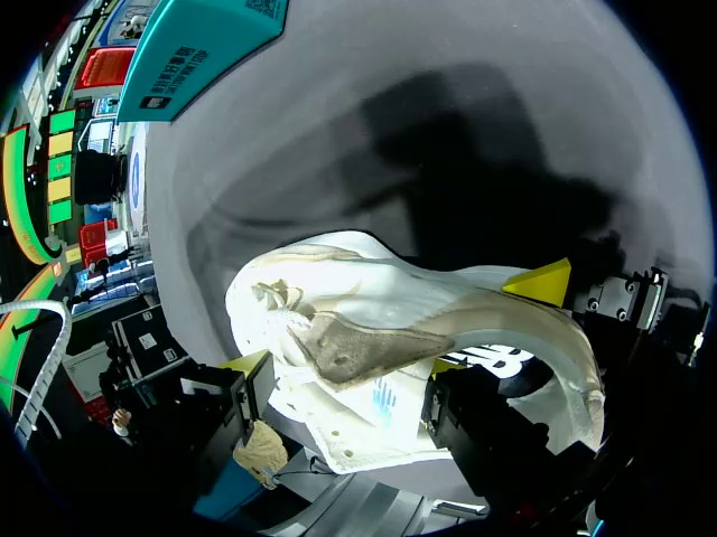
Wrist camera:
Input: Tell me how far it is between the spot at (x=410, y=151) and the spot at (x=278, y=169).
A: 126mm
B: 87mm
Output: A: 126mm
Input: how far away is the spot at (x=152, y=344) from the camera in this shot
A: 1496mm
B: 414mm
C: 787mm
D: 2843mm
Output: A: 1496mm
Input: Work out how far the spot at (x=319, y=130) is from the spot at (x=186, y=169).
A: 136mm
B: 296mm
Output: B: 296mm
Input: Has the spot at (x=186, y=169) got more than 600mm of space between it and the camera?
A: Yes
B: No
Output: B: No
